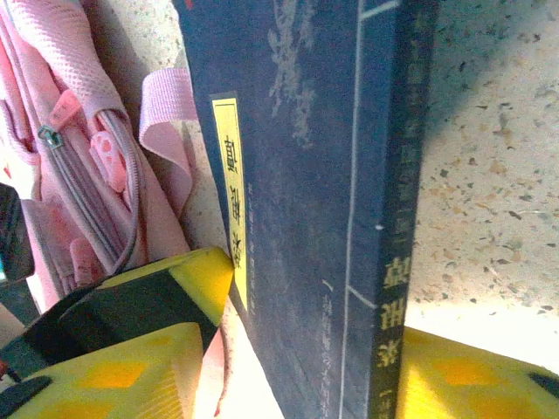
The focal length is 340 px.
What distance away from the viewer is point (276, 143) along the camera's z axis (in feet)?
0.29

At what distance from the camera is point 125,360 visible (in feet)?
0.23

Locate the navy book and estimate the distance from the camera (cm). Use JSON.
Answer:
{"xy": [298, 131], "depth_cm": 7.4}

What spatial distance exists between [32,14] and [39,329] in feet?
0.61

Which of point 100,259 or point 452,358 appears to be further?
point 100,259

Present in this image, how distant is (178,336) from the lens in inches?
3.18

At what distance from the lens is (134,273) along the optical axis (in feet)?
0.51

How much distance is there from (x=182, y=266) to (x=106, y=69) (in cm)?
21.0

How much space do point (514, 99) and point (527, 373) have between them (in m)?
0.07

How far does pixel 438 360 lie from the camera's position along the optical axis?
2.73 inches

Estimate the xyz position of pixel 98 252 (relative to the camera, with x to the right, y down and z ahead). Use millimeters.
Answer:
(-116, 25, 217)

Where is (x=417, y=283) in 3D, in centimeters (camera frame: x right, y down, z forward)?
(4.8, 2.5, 12.0)

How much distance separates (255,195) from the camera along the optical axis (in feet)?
0.38

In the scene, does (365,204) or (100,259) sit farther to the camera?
(100,259)

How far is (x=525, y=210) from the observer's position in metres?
0.09

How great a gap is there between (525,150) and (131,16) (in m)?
0.24

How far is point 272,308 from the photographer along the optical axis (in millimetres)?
123

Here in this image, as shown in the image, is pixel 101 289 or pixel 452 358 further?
pixel 101 289
